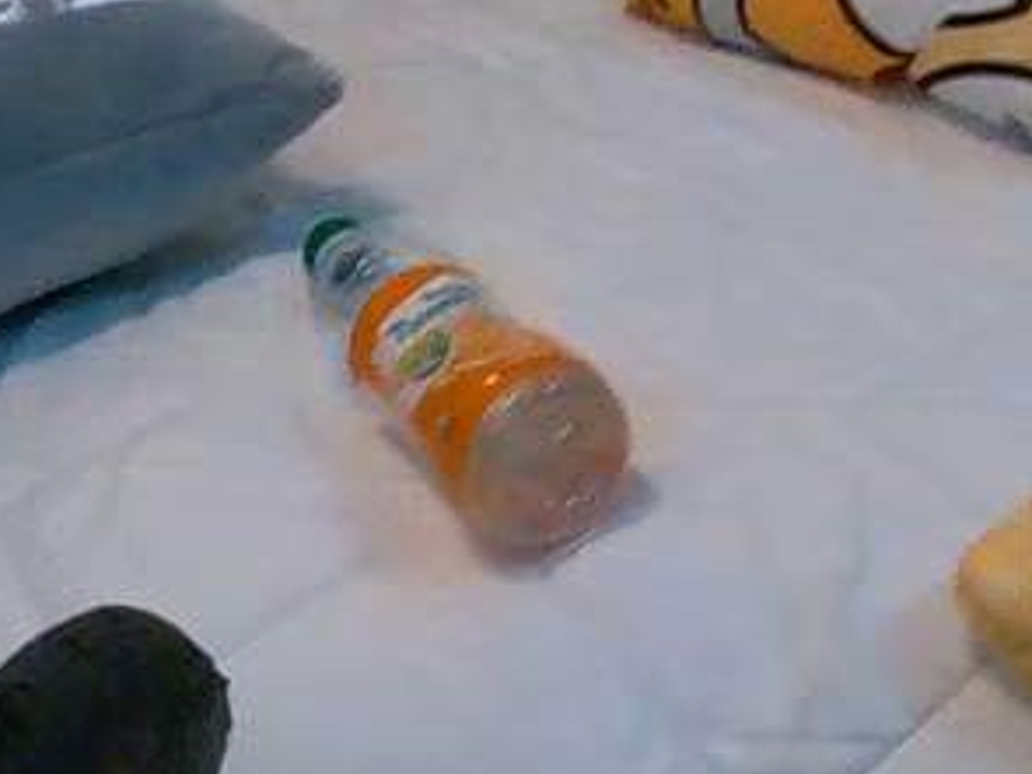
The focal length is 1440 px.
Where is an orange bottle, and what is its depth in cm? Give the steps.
Pixel: (505, 411)
Endpoints: (398, 422), (518, 325)
Apparent size = √((518 - 398)² + (422 - 325)²) = 154 px
True size ≈ 4.3 cm
Distance = focal length × true size / apparent size = 1440 × 4.3 / 154 = 40.2 cm
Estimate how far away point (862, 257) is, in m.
0.50
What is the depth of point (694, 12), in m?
0.65
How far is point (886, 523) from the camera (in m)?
0.39
